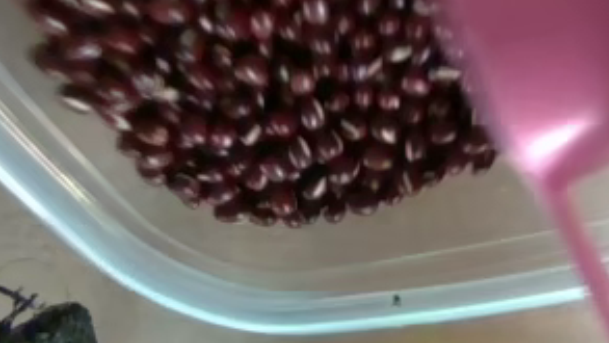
[INFO] the spot at pixel <572, 65> z-depth: 11 cm
[INFO] sensor-to-spot at pixel <379, 63> distance: 13 cm
[INFO] closest to lens, the spot at pixel <350, 223> or the spot at pixel <267, 107>: the spot at pixel <267, 107>
[INFO] true distance the spot at pixel <364, 144> to the spot at pixel <572, 65>: 5 cm
[INFO] camera depth of the spot at pixel <252, 11>: 13 cm
[INFO] 3D dist the spot at pixel <265, 129> to the spot at pixel <350, 223>: 11 cm
[INFO] depth at the spot at pixel <364, 144>: 14 cm
